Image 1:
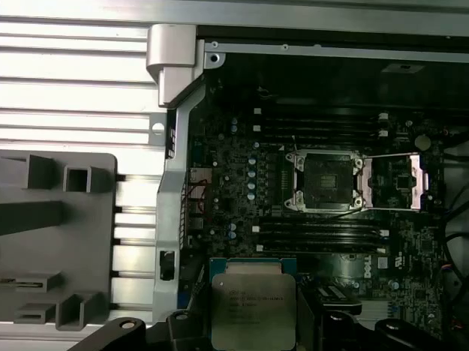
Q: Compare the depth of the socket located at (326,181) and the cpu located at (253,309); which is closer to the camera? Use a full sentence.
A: Of the socket located at (326,181) and the cpu located at (253,309), the shallower in depth is the cpu.
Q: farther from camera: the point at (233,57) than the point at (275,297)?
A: Yes
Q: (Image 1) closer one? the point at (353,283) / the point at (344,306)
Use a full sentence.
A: Comparing how far the point at (353,283) and the point at (344,306) are from the camera, the nearer is the point at (344,306).
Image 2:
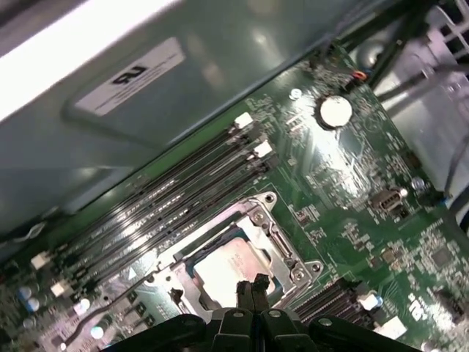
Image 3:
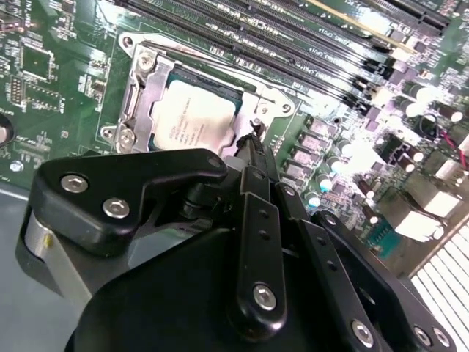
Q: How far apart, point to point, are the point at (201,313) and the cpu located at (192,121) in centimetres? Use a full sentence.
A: The 3D distance between the point at (201,313) and the cpu located at (192,121) comes to 12.2 centimeters.
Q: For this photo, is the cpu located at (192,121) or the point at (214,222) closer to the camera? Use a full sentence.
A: Looking at the cpu located at (192,121) and the point at (214,222), the camera sits closer to the point at (214,222).
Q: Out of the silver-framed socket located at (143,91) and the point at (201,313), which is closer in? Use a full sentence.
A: Measured from the camera, the closer of the silver-framed socket located at (143,91) and the point at (201,313) is the point at (201,313).
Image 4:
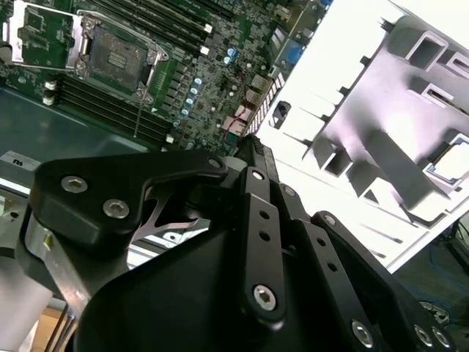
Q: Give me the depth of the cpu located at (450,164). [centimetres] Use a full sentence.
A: From the lens, the cpu located at (450,164) is about 37.5 centimeters away.
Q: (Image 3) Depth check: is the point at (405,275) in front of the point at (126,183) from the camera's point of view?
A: No
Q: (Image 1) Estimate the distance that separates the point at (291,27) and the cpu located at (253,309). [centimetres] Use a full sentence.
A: The segment joining the point at (291,27) and the cpu located at (253,309) has a length of 35.7 centimeters.
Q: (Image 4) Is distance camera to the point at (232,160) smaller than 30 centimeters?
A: Yes
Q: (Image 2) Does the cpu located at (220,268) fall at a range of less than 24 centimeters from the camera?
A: Yes
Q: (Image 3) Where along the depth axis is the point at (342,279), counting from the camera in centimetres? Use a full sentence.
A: From the look of it, the point at (342,279) is 8.2 centimeters from the camera.
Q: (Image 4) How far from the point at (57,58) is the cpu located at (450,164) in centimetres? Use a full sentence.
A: Measured in 3D, the distance from the cpu located at (450,164) to the point at (57,58) is 50.2 centimeters.
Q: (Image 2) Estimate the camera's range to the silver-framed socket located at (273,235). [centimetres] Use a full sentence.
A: The distance between the lens and the silver-framed socket located at (273,235) is 18.8 centimeters.
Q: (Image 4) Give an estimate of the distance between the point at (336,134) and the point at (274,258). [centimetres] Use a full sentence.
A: As the crow flies, the point at (336,134) to the point at (274,258) is 33.1 centimeters.
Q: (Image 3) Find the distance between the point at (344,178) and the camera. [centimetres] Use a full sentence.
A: From where the picture was taken, the point at (344,178) is about 19.5 centimeters away.
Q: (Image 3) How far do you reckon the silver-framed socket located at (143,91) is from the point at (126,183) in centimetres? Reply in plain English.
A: Straight-line distance, the silver-framed socket located at (143,91) to the point at (126,183): 9.5 centimeters.
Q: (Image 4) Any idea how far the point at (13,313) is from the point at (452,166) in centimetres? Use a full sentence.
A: Taking depth into account, the point at (13,313) and the point at (452,166) are 61.3 centimeters apart.
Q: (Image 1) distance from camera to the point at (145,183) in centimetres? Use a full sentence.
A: The distance between the camera and the point at (145,183) comes out to 37.2 centimeters.
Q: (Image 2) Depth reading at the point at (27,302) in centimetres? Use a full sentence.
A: The depth of the point at (27,302) is 18.8 centimeters.
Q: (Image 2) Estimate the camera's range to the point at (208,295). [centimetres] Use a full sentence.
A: From the look of it, the point at (208,295) is 18.5 centimeters from the camera.
